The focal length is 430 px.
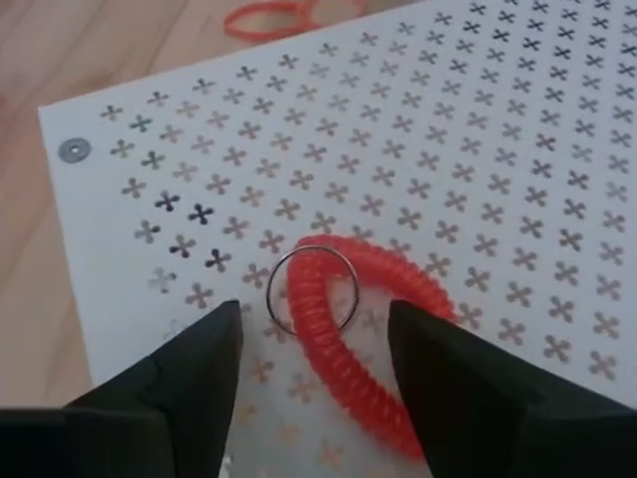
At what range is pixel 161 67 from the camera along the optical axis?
1.099 ft

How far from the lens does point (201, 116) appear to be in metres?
0.14

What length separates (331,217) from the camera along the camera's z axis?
0.13 meters

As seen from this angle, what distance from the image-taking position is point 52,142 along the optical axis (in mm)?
131

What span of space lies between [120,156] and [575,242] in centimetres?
14.2

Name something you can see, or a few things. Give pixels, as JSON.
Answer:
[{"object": "red coil ring", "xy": [321, 336]}, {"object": "metal key ring", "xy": [309, 287]}]

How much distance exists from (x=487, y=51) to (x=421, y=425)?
0.460 feet

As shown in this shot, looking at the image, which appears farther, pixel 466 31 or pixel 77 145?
pixel 466 31

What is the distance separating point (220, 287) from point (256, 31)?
12.20 inches

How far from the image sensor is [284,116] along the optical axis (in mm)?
145

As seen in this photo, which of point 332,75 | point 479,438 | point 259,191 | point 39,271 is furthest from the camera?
point 39,271

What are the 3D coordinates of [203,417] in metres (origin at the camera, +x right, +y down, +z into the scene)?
(-0.019, 0.030, 0.070)

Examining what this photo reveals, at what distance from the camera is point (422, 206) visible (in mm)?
134

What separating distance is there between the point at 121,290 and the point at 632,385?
13.6 cm

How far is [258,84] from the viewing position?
0.15 metres

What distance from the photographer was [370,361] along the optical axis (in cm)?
11.0

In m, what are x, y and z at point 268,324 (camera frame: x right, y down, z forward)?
(-0.013, 0.023, 0.113)

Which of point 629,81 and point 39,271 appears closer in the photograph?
point 629,81
